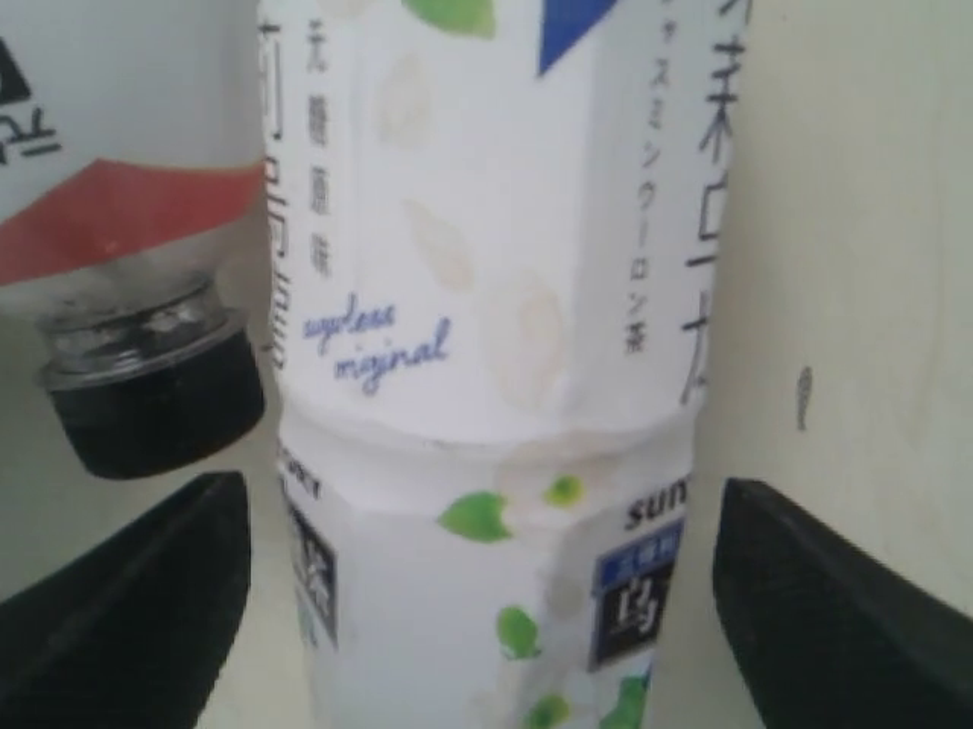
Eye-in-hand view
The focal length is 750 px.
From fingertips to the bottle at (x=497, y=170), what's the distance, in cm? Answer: 7.2 centimeters.
